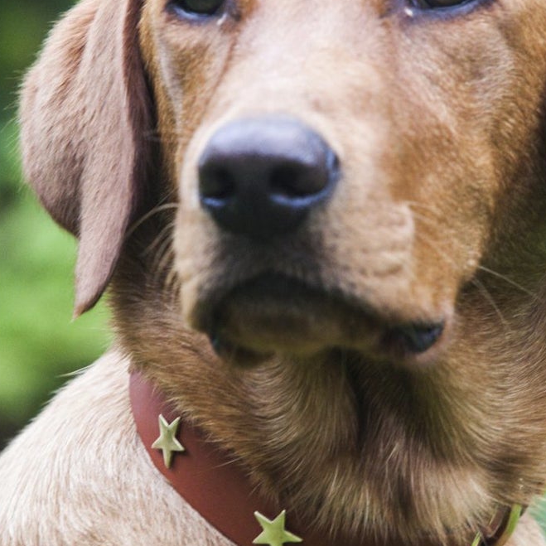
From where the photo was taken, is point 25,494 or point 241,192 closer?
point 241,192

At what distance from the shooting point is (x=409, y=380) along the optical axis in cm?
311

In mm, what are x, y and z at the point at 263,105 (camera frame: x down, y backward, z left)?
(-260, -2637, 14)

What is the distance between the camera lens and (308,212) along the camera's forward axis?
103 inches

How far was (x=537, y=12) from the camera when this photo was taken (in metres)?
3.13

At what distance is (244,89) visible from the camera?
108 inches

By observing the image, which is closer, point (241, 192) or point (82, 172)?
point (241, 192)

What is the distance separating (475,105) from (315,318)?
0.57 meters

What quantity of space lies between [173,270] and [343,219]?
54 centimetres

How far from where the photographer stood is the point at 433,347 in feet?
9.52

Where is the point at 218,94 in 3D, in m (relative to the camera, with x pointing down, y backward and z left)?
(-0.30, -2.86, 0.09)

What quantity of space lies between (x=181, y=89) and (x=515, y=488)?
994 millimetres

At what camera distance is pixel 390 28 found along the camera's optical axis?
2972 millimetres

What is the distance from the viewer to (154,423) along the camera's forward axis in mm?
3050

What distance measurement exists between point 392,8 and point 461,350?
0.66 metres

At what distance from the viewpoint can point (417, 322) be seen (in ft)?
9.24

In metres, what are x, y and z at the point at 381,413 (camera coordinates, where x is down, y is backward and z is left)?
(0.26, -3.12, -0.20)

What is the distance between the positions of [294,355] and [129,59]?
72 cm

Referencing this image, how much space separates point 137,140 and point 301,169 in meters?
0.75

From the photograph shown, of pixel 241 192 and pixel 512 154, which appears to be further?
pixel 512 154

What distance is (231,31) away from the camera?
10.0 ft
